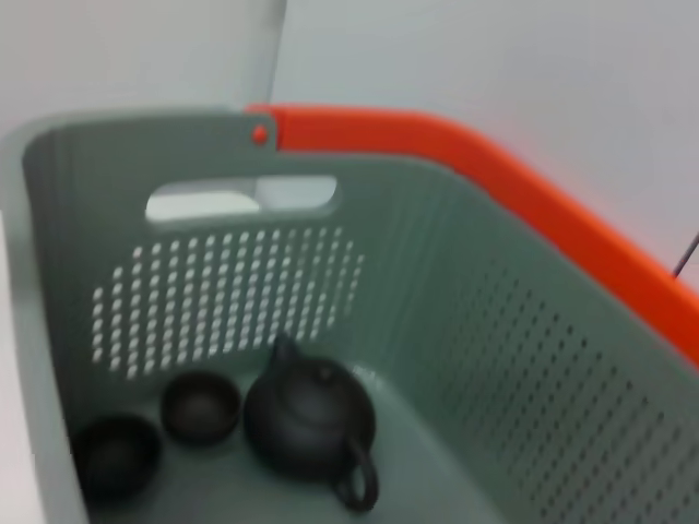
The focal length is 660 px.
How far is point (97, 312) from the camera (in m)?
0.362
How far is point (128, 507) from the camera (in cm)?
36.8
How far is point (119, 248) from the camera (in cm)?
34.6
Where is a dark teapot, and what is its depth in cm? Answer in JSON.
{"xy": [309, 417], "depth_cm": 38.9}
